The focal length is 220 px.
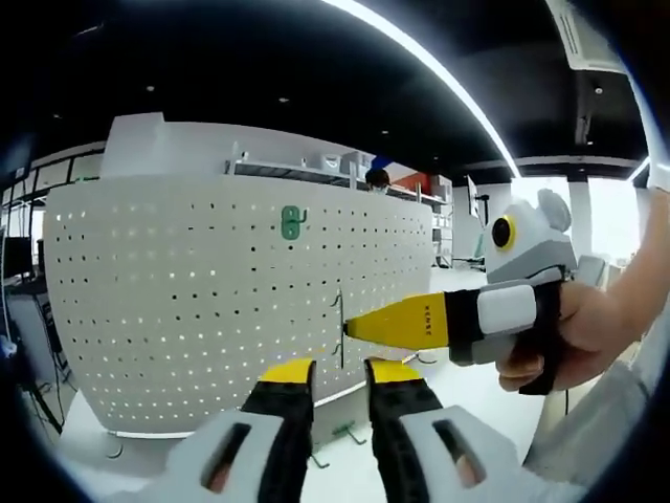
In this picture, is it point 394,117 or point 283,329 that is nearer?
point 283,329

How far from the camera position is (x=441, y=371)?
1.362 ft

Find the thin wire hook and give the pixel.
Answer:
(340, 334)

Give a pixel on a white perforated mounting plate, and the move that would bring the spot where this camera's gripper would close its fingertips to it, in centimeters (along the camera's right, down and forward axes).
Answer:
[188, 293], offset (-17.0, -0.7, 8.8)

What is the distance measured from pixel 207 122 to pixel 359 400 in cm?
314.2

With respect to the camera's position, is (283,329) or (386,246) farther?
(386,246)

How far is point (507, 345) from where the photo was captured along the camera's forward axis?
88 millimetres

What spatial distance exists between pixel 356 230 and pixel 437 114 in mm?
3230

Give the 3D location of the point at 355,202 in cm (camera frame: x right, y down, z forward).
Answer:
(2.8, -8.4, 34.3)

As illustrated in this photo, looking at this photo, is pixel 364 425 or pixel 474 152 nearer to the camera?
pixel 364 425

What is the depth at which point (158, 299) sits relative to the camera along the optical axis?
18.9 cm

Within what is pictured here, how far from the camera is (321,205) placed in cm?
30.7

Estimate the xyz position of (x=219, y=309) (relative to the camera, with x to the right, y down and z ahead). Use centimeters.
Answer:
(-14.3, 6.5, 23.6)

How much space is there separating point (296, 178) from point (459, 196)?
413.1 centimetres

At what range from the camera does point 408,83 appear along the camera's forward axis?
1903 millimetres

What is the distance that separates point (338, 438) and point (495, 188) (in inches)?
239.64

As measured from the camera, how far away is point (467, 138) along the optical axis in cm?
300.6

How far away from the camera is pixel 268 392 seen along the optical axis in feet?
0.243

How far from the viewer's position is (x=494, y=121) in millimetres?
2311
